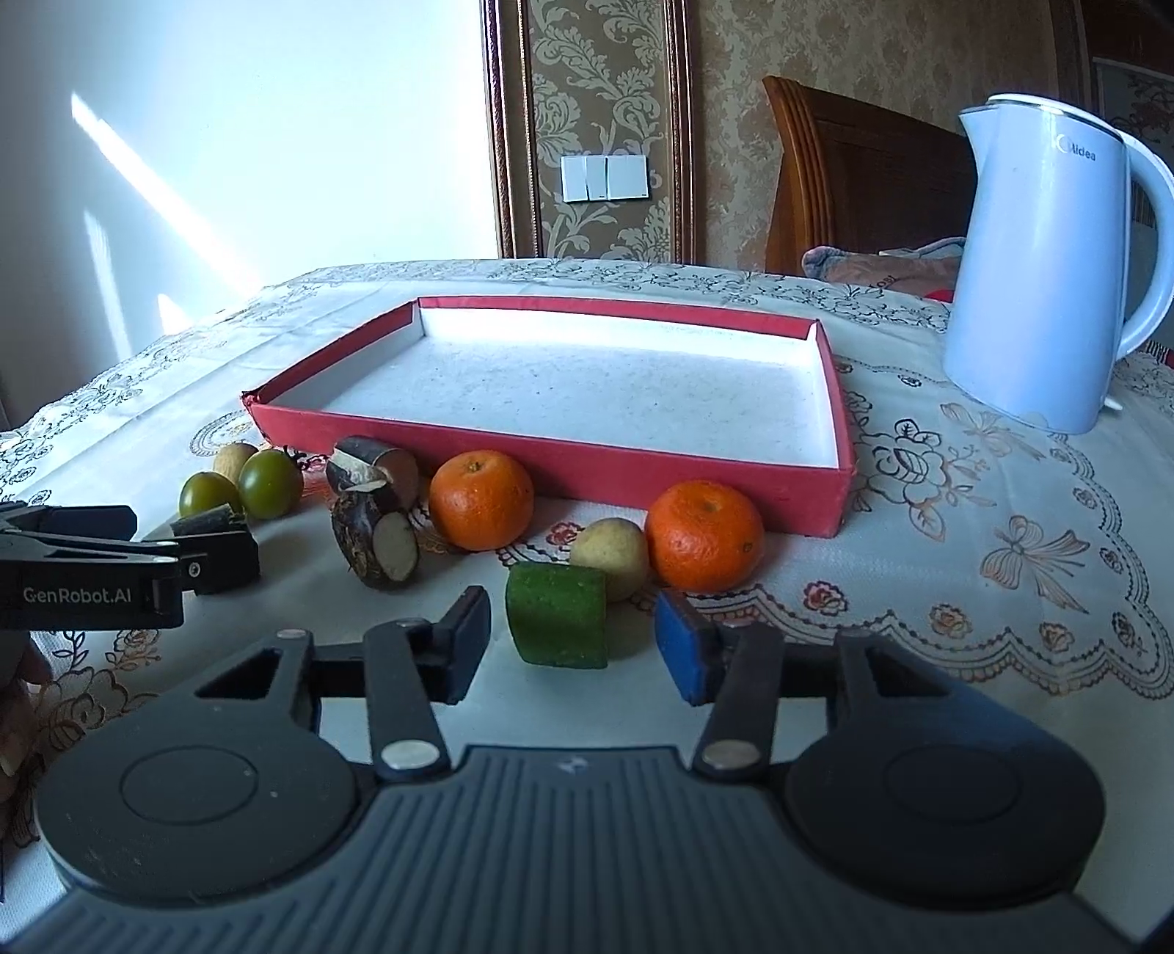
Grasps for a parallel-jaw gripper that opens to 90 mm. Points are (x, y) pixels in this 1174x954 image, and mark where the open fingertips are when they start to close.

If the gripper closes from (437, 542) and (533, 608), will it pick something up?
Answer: No

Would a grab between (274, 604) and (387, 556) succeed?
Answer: No

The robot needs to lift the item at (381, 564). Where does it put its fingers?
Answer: [[332, 583], [427, 526]]

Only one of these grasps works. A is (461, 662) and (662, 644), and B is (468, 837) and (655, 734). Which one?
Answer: A

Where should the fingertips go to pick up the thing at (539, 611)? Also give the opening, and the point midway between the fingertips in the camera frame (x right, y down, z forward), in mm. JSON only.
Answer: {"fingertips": [[455, 638], [666, 623]], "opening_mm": 69, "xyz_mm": [-3, 54, 170]}

